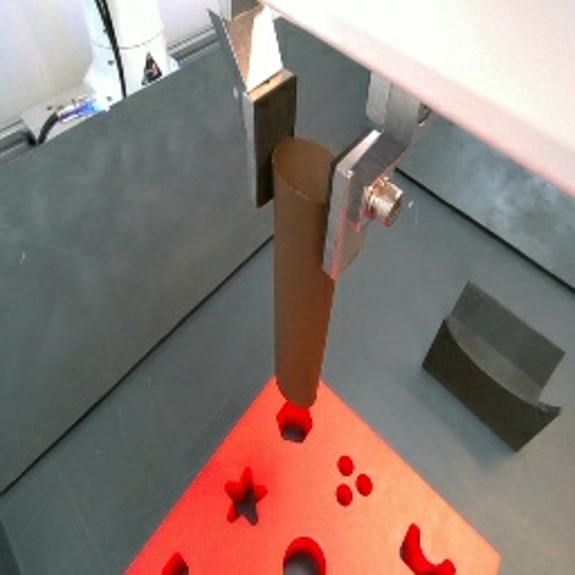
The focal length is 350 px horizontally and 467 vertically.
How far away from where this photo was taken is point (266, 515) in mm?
302

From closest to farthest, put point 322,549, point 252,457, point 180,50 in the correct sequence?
point 322,549, point 252,457, point 180,50

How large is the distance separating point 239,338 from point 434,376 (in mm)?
242

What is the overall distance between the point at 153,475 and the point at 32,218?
9.25 inches

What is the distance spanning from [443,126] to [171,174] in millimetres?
422

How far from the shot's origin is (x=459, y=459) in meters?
0.379

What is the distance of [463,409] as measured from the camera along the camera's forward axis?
40.7 centimetres

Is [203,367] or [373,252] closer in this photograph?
[203,367]

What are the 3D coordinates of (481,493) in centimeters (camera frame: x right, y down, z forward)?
(20.9, 15.9, 36.3)

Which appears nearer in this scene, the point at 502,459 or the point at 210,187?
the point at 502,459

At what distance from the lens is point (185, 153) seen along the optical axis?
0.448 m

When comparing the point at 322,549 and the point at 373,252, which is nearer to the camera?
the point at 322,549

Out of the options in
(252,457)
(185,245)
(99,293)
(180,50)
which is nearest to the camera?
(252,457)

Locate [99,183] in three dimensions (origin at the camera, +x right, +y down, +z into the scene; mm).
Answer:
(-204, -90, 394)

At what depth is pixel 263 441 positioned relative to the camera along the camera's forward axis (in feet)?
1.095

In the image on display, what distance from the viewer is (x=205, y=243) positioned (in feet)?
1.528

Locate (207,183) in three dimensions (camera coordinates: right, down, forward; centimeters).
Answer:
(-9.7, -10.6, 46.6)

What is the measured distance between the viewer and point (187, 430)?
388 mm

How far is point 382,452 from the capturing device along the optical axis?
0.331 m

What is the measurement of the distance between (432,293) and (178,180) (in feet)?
1.183

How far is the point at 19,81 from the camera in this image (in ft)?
2.176

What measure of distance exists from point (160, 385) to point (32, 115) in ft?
1.777

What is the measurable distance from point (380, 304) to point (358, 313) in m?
0.034
